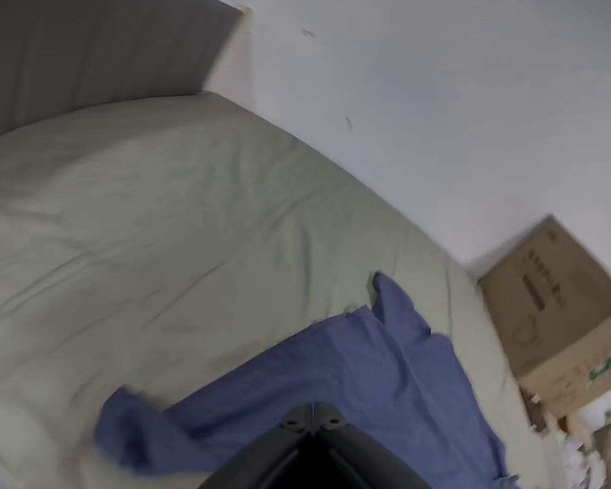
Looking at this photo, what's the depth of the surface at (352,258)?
0.590 metres

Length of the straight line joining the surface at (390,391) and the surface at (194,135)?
0.679 metres

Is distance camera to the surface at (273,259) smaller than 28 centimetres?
nope

